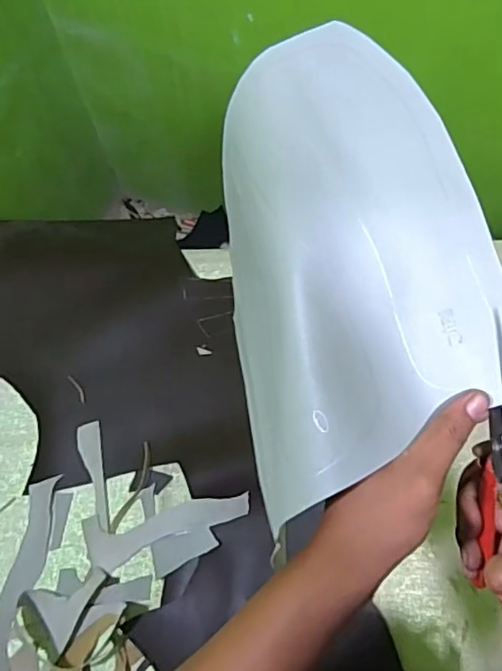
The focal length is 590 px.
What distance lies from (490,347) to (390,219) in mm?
99

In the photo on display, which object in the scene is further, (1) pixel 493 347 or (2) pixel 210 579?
(2) pixel 210 579

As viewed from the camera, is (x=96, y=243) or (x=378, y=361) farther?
(x=96, y=243)

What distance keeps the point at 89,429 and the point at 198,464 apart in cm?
15.0

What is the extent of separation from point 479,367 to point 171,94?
110.7 centimetres

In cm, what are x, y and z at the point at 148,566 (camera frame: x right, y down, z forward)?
(-11.8, 27.0, 73.0)

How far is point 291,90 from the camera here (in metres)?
0.38

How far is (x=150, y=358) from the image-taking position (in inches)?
32.37

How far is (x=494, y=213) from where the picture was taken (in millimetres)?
1132

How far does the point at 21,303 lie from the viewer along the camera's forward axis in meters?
0.85

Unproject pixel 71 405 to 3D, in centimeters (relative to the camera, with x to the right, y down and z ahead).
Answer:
(-23.3, 8.8, 79.8)

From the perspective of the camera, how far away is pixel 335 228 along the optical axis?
353 millimetres

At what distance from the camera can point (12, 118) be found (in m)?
1.22

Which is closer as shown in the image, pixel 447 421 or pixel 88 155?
pixel 447 421

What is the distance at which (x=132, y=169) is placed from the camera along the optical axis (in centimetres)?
161.5

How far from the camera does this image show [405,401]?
0.35m

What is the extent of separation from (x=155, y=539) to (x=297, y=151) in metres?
0.54

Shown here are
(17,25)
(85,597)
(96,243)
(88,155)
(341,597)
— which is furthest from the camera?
(88,155)

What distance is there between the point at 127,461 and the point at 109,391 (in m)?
0.10

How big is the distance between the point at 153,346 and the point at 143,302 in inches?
2.66

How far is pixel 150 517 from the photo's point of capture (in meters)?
0.75

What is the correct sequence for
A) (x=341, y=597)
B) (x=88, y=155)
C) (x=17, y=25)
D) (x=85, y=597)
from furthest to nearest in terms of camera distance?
(x=88, y=155) > (x=17, y=25) > (x=85, y=597) > (x=341, y=597)

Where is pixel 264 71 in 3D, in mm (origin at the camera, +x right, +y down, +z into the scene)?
(10, -186, 398)
